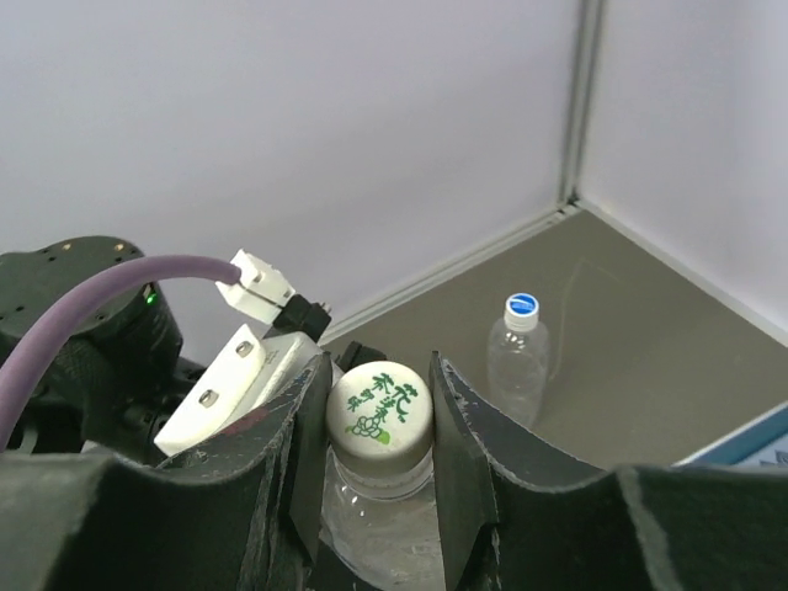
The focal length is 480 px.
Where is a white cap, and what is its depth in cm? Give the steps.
Pixel: (521, 313)
Edges: (519, 332), (523, 293)
Apparent size = √((523 - 519)² + (332 - 293)²) = 39 px
Real size ≈ 3.6 cm
Distance from the camera = focal length × real size / apparent size = 480 × 3.6 / 39 = 44.3 cm
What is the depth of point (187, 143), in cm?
53.8
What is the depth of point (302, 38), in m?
0.53
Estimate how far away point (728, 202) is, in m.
0.64
